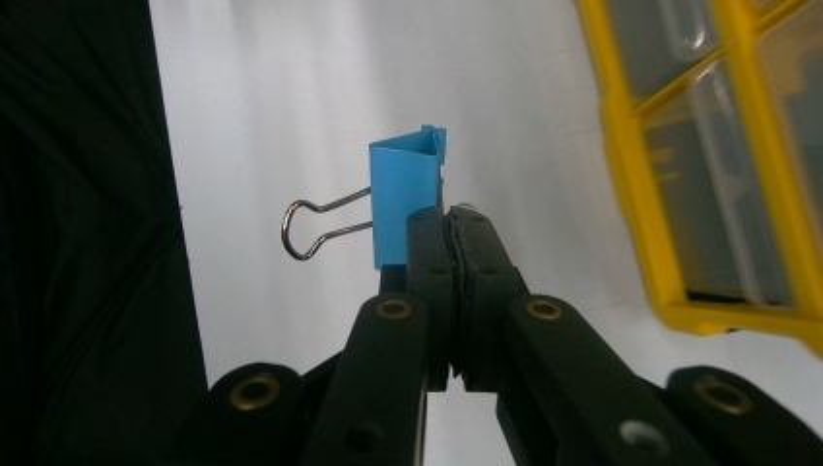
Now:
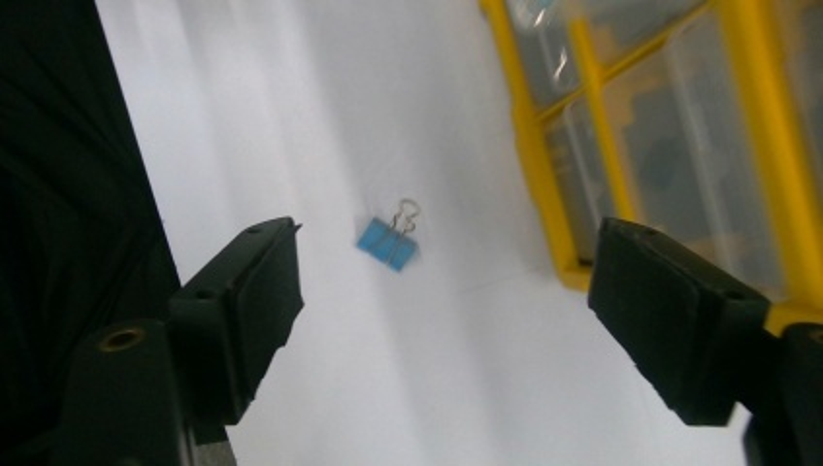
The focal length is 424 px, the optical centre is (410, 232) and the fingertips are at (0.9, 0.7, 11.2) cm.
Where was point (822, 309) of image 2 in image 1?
out of view
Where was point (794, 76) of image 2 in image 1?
out of view
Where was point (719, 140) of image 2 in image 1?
out of view
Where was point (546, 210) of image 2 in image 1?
[642, 227]
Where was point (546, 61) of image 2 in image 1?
[665, 16]
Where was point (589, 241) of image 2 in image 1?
[706, 269]
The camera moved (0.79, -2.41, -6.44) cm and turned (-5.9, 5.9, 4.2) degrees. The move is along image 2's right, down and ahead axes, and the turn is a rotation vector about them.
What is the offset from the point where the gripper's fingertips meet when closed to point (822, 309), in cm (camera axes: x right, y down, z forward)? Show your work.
Same point in image 1: out of view, so can't triangulate
Estimated depth: about 15.3 cm
Right of the camera = (x - centre x) * depth / focal length = (822 - 410) * 15.3 / 424 = 14.9 cm
Down from the camera = (y - centre y) * depth / focal length = (309 - 232) * 15.3 / 424 = 2.8 cm
From the fingertips = (right, down, depth) - fingertips = (14.9, 2.8, 15.3) - (0.9, 0.7, 11.2) = (14.0, 2.1, 4.1) cm
Between the fingers? no
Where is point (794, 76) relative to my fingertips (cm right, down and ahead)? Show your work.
Same point in image 1: out of view, so can't triangulate
Estimated depth: about 14.6 cm
Right of the camera: about 13.4 cm
Down from the camera: about -5.4 cm
From the fingertips = (right, down, depth) - fingertips = (13.4, -5.4, 14.6) - (0.9, 0.7, 11.2) = (12.5, -6.1, 3.4) cm
Between the fingers? no
